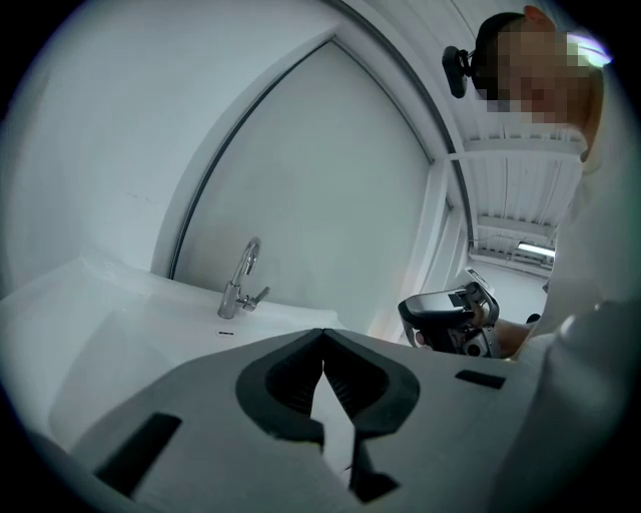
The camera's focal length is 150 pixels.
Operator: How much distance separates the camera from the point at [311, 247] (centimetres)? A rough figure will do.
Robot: 75 centimetres
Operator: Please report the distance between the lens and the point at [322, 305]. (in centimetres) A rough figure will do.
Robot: 86 centimetres
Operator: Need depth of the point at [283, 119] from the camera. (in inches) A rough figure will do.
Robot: 21 inches
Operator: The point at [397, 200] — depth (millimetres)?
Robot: 1064 millimetres
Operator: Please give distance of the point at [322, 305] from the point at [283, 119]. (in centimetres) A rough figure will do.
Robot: 98 centimetres
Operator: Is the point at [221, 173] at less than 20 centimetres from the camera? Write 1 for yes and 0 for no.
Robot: 0
